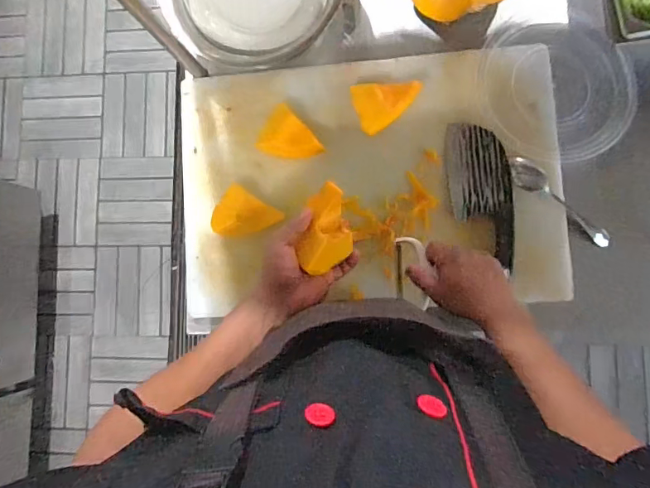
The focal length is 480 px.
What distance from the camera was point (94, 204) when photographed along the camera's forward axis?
5.415 ft

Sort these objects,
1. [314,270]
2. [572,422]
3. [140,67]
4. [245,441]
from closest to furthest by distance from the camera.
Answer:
1. [245,441]
2. [572,422]
3. [314,270]
4. [140,67]

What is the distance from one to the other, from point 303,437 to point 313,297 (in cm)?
30.3

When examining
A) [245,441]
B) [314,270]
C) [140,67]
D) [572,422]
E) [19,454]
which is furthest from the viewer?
[140,67]

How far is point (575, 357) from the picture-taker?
1.525 meters

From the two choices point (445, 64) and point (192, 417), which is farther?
point (445, 64)

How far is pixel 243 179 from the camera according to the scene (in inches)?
30.28

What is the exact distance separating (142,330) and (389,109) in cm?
122.3

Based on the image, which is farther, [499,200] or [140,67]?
[140,67]

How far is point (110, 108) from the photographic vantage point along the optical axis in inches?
65.73

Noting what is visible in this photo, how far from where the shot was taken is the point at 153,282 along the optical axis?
1.606 meters

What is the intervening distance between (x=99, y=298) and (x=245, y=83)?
3.759 ft

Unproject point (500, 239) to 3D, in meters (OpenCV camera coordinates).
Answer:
(0.266, -0.007, 0.723)

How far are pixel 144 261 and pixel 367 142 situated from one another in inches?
42.75

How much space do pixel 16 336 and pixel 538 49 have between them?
153.4 centimetres

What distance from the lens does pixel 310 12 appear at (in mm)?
727

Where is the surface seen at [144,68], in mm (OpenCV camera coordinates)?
(-622, -607, 1630)

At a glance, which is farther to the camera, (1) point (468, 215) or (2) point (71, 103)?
(2) point (71, 103)

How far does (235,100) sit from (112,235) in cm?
105.7

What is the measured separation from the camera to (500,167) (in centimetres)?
72.5

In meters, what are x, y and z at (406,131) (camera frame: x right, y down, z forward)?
(0.135, -0.186, 0.781)

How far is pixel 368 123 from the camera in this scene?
74.0 centimetres

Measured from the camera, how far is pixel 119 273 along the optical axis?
1.622 m
